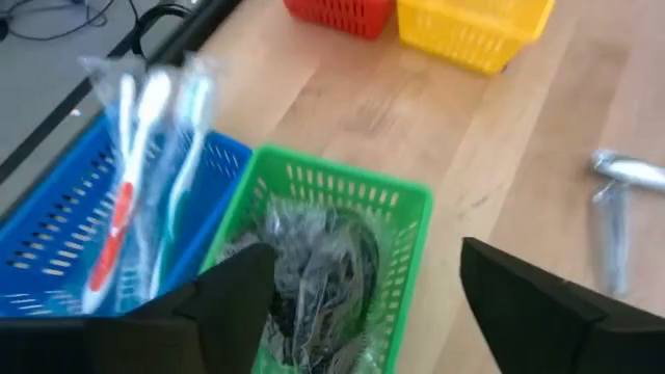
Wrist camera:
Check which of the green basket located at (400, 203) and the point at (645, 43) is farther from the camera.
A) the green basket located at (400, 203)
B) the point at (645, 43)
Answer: B
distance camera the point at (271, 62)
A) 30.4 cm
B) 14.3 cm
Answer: A
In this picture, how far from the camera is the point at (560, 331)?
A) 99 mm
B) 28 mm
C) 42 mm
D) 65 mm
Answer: D
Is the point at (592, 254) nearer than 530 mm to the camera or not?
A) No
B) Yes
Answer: B
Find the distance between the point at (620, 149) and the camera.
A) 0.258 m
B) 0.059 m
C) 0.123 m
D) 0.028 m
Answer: A
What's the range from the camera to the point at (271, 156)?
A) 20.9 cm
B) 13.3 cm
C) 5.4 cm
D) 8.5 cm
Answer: A
